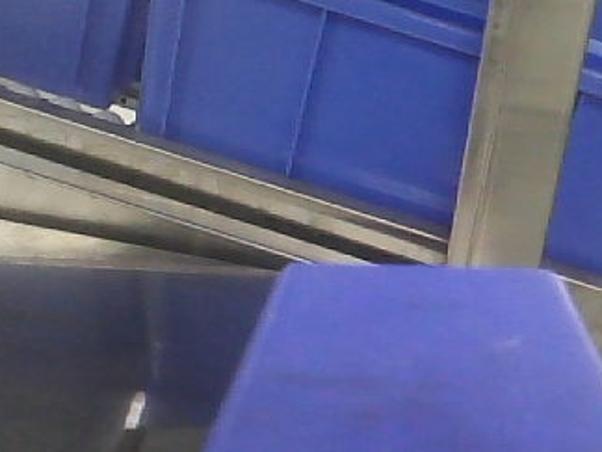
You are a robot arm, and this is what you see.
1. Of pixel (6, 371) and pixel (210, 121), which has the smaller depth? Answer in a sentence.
Pixel (6, 371) is nearer the lens.
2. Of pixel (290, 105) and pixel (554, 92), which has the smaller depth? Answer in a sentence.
Pixel (554, 92) is nearer the lens.
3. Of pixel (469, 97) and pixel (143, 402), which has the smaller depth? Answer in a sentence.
Pixel (143, 402) is nearer the lens.
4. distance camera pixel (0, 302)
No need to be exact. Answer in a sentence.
It's about 597 mm away.
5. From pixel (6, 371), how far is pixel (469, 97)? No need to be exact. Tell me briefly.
About 361 mm apart.
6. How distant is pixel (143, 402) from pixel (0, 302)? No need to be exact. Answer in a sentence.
It's about 136 mm.
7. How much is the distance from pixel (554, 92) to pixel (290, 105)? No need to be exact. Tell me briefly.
Straight line: 212 mm.
